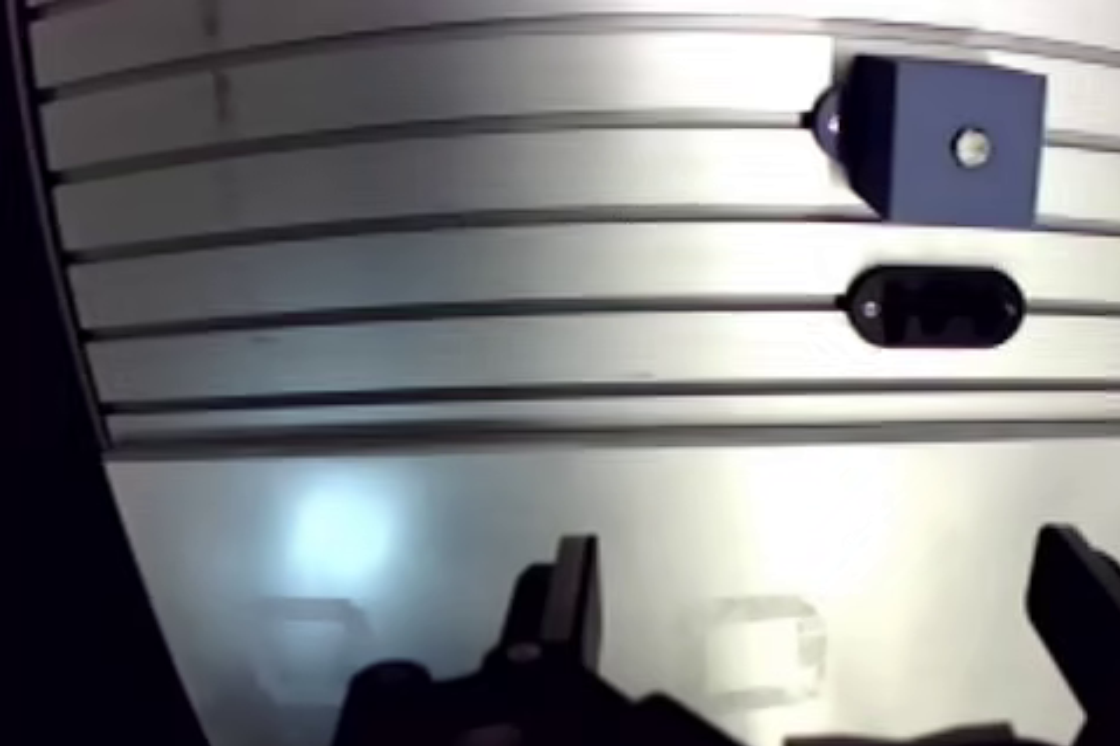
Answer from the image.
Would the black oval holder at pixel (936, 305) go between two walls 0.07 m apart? Yes
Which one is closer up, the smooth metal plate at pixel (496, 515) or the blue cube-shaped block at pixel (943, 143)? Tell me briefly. The blue cube-shaped block, by the look of it.
